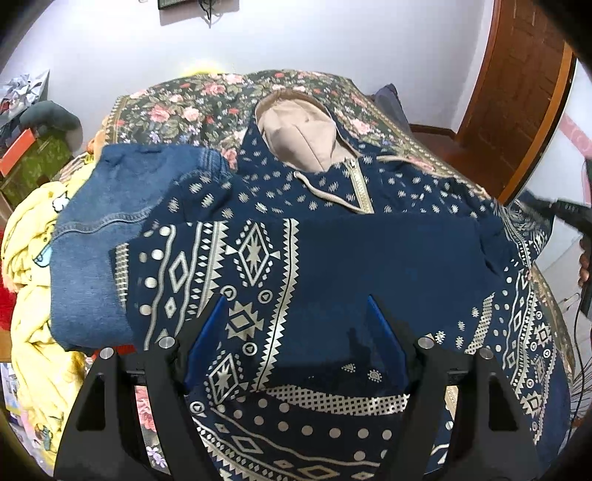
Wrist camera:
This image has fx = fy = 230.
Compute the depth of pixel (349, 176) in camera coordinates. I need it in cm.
24.2
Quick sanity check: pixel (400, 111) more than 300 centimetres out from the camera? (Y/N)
N
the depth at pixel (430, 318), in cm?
16.8
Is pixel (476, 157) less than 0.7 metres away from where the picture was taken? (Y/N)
N
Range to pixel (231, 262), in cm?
16.1
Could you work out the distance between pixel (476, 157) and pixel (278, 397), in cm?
221.6
